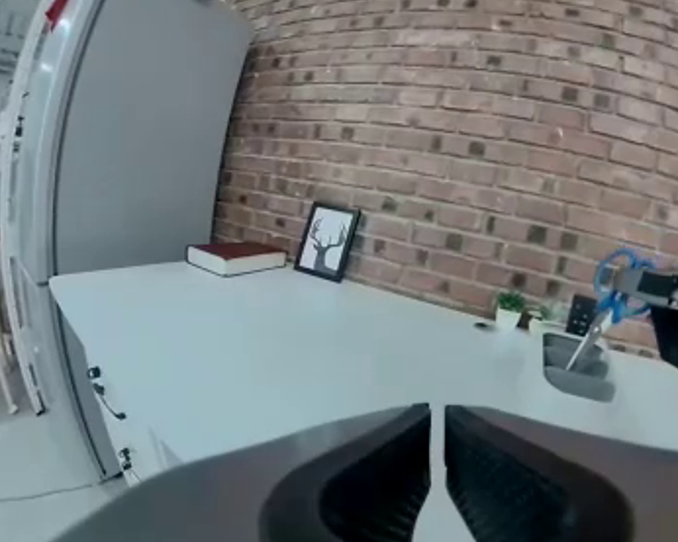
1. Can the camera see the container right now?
yes
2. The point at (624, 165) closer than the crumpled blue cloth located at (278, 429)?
not in the image
